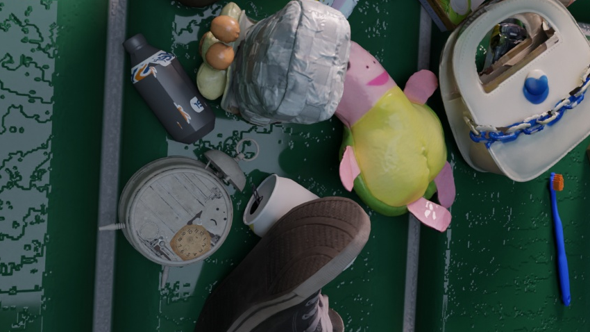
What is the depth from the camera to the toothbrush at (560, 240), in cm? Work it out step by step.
Edge pixels: (555, 172), (563, 304)
Actual size parallel to the image plane ≈ 17.5 cm
Size in the image = √((563 - 555)² + (304 - 172)²) = 132 px
Focal length ≈ 640 px
Distance = focal length · actual size / size in the image = 640 · 17.5 / 132 = 84.8 cm
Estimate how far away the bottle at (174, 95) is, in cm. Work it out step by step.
Edge pixels: (131, 36), (200, 138)
Actual size parallel to the image plane ≈ 11.6 cm
Size in the image = √((200 - 131)² + (138 - 36)²) = 123 px
Distance = focal length · actual size / size in the image = 640 · 11.6 / 123 = 60.4 cm
